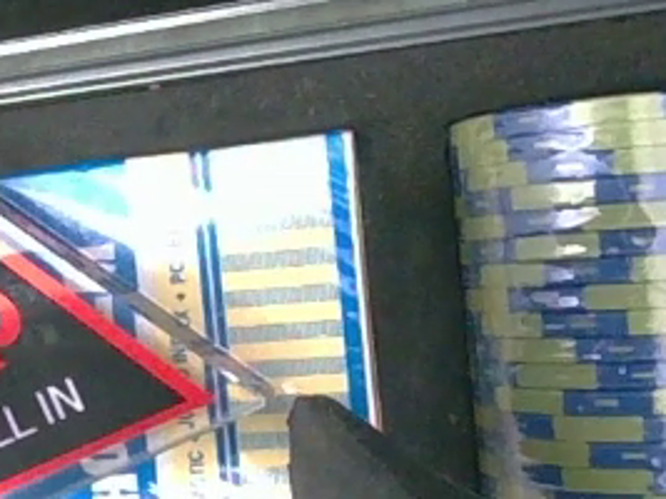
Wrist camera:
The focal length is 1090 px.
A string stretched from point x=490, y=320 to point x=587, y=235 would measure 1.7 cm.
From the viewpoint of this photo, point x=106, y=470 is 15.8 cm away.
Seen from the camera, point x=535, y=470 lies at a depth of 15.0 cm.
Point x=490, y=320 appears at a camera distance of 15.4 cm.
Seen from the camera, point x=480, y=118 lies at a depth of 15.2 cm.
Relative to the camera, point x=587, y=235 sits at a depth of 14.6 cm.
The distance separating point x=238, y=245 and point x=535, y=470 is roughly 4.9 cm.
